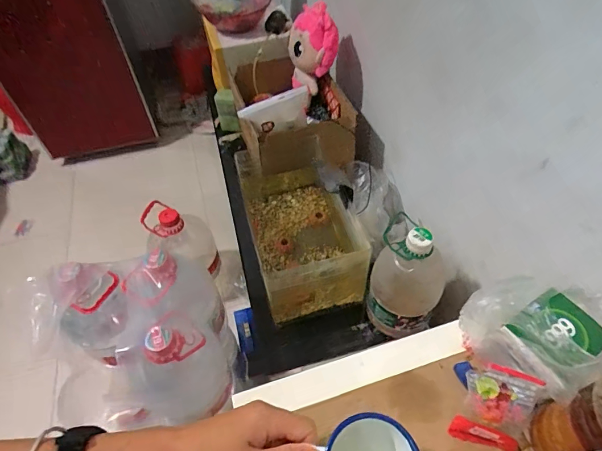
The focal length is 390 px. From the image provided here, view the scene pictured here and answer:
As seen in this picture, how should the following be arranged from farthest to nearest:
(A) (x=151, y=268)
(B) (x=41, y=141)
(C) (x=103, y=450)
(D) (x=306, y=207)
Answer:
(B) (x=41, y=141) → (D) (x=306, y=207) → (A) (x=151, y=268) → (C) (x=103, y=450)

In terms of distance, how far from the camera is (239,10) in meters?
1.213

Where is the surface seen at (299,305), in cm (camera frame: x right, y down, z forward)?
(-0.5, 19.4, 92.8)

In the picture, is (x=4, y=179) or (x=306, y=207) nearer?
(x=306, y=207)

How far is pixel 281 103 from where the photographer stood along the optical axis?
105.9 cm

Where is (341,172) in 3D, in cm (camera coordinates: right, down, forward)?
(12.5, -16.2, 118.8)

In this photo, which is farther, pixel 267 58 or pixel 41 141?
pixel 41 141

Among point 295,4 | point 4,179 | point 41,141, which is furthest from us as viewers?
point 41,141

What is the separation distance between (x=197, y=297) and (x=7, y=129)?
1985mm

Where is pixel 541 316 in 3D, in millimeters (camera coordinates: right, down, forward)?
(260, 98, 417)

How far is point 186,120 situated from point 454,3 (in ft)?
4.818

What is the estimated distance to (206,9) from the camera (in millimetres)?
1205

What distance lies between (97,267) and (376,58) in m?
1.159

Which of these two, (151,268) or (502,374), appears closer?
(502,374)

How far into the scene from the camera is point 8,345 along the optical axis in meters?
1.507

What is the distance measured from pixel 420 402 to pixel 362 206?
0.679 meters

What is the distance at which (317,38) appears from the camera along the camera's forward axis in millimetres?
1126

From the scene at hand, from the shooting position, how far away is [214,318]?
0.875 m

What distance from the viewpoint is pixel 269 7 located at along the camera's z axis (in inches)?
51.98

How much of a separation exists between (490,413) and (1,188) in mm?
2188

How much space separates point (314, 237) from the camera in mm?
1022

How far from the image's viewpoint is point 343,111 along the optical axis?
112.9 cm

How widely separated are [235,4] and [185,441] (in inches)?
48.27
